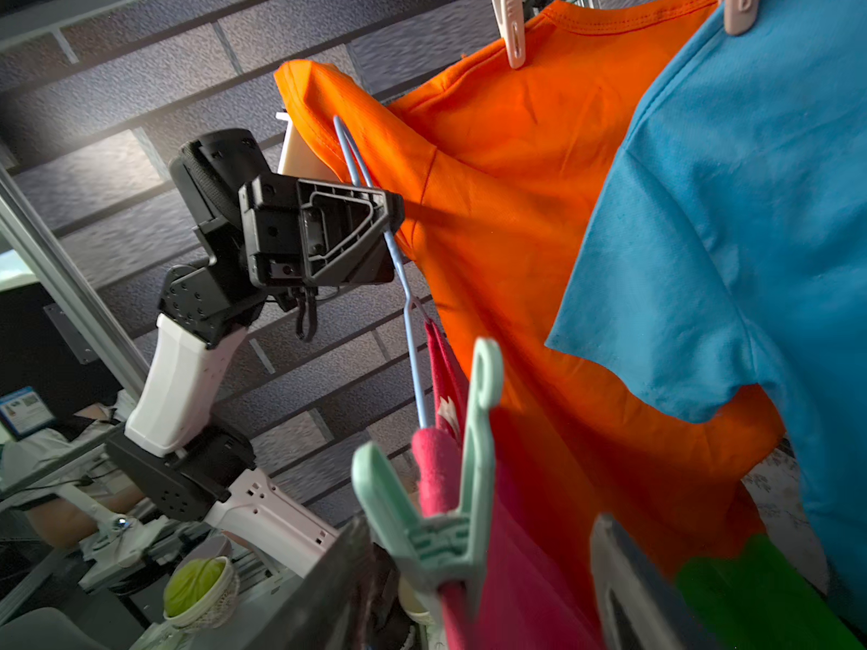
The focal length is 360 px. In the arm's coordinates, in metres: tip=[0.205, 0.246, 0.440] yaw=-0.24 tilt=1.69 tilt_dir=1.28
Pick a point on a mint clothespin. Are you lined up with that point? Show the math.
Mint clothespin: pixel (465, 510)
Where the gripper would land if lowered straight down: (480, 535)
Gap right in the image: about -0.001 m
Gap up in the image: about 0.000 m
Image right, in the arm's axes = (cos(yaw), sin(yaw)) = (cos(-0.24), sin(-0.24)) = (0.971, -0.238)
Image up, in the arm's axes = (-sin(yaw), cos(yaw)) = (0.238, 0.971)
Move = gap right * image right + gap up * image up = -0.001 * (0.971, -0.238) + 0.000 * (0.238, 0.971) = (-0.001, 0.000) m
Goal = tip + move = (0.205, 0.246) + (-0.001, 0.000) = (0.204, 0.246) m
Distance to move = sqrt((-0.001)^2 + 0.000^2) = 0.001 m
Lined up (within 0.02 m)? 0.001 < 0.02, so yes
